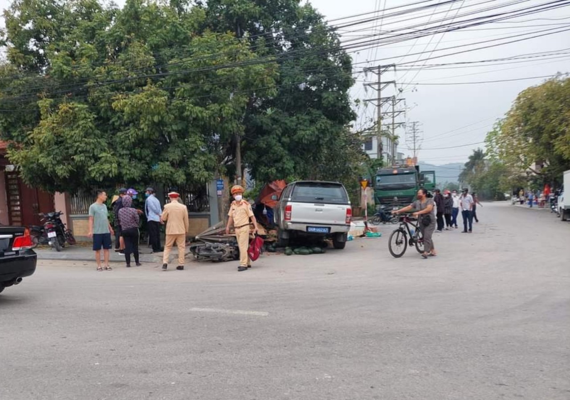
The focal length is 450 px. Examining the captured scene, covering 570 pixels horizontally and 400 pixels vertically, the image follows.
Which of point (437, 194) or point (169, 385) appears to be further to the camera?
point (437, 194)

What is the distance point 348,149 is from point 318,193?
458 inches

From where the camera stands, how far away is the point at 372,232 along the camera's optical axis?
17250 mm

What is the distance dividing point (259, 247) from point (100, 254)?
16.9ft

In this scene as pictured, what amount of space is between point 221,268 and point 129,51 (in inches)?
268

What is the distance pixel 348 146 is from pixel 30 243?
61.6ft

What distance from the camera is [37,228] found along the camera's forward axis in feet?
47.1

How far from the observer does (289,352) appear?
443cm

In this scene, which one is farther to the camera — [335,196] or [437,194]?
[437,194]

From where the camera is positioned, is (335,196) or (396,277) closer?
(396,277)

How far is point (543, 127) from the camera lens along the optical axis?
2841 cm

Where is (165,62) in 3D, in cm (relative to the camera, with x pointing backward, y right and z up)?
(-1311, -351, 404)

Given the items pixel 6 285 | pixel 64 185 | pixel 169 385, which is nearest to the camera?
pixel 169 385

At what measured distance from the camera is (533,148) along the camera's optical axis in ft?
99.2

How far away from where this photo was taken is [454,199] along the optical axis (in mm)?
19312

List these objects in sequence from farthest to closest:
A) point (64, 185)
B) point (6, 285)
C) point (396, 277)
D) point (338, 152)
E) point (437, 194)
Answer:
point (338, 152) → point (437, 194) → point (64, 185) → point (396, 277) → point (6, 285)

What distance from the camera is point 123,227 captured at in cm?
1033

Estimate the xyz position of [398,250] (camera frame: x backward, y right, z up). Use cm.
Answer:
(-1104, 280, -125)

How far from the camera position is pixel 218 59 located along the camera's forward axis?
40.3 feet

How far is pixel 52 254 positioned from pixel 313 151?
29.3ft

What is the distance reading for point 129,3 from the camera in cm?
1270

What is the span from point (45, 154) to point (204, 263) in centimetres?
539

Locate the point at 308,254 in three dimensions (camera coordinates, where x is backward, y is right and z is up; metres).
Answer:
(-12.14, 0.64, -1.49)
